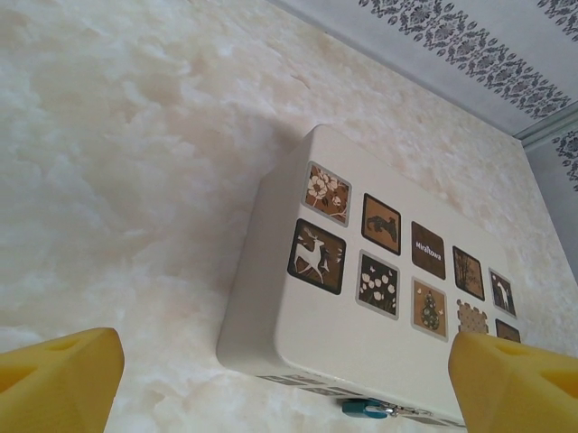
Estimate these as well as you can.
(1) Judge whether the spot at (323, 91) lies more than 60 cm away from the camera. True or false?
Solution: false
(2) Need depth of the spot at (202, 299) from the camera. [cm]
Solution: About 25.7 cm from the camera.
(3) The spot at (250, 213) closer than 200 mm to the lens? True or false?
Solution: false
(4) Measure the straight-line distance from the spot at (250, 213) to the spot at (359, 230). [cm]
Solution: It's about 10.2 cm.
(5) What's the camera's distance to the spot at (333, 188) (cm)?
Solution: Depth: 25.0 cm.
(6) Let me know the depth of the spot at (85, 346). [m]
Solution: I'd estimate 0.078 m.
